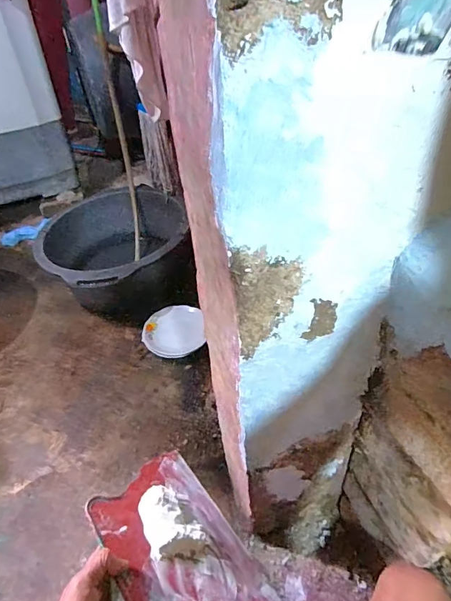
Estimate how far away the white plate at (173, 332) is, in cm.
129.7
